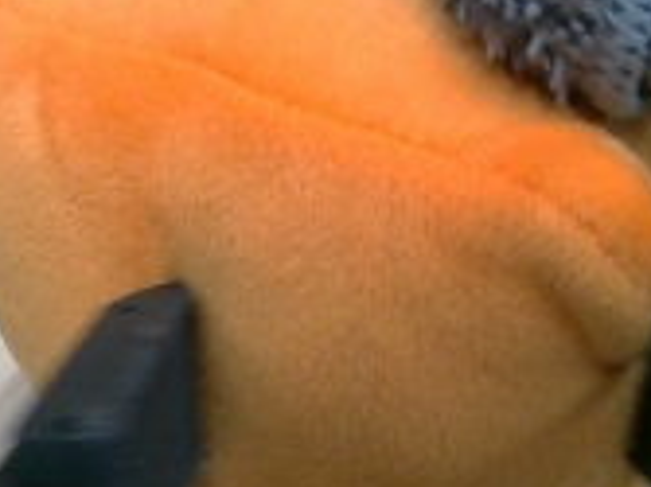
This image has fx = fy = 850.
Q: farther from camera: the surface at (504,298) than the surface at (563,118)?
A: no
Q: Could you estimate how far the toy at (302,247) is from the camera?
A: roughly 0.088 m
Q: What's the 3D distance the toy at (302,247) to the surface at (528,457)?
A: roughly 0.033 m
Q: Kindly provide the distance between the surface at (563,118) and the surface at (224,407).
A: roughly 0.054 m
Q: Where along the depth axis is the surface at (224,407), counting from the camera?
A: roughly 0.093 m
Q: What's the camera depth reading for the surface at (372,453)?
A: roughly 0.089 m
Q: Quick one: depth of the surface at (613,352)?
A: roughly 0.086 m
